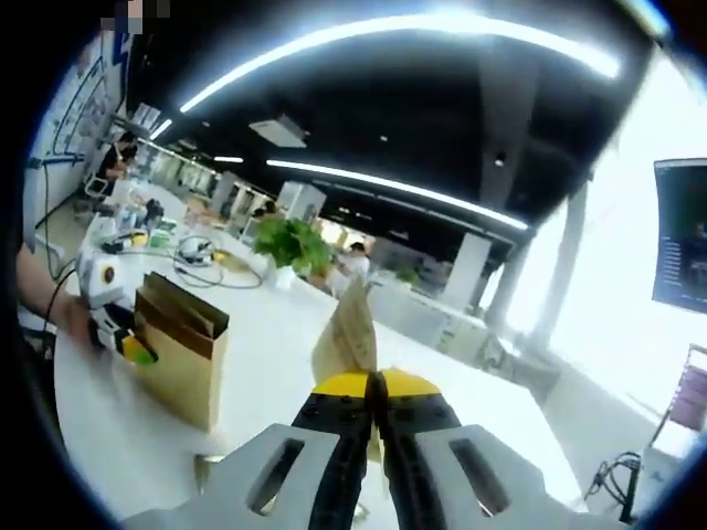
Query: Is the mask box at column 182, row 353 set back farther from the camera than the single tan mask at column 349, row 331?
Options: No | Yes
Result: Yes
Query: The potted plant at column 289, row 245: less than 200 centimeters from camera?
Options: No | Yes
Result: Yes
Query: Which object lies further away from the lens, point column 446, row 197 or the long table at column 265, row 387?
Options: point column 446, row 197 | the long table at column 265, row 387
Result: point column 446, row 197
Query: Point column 396, row 117 and point column 192, row 190: which is further from the camera?
Options: point column 192, row 190 | point column 396, row 117
Result: point column 192, row 190
Query: How far from the camera would you say point column 468, row 357 is?
Options: 167 centimeters | 261 centimeters
Result: 261 centimeters
Query: Distance between the long table at column 265, row 387 and the single tan mask at column 349, row 331 please
Options: 18 centimeters | 33 centimeters
Result: 33 centimeters
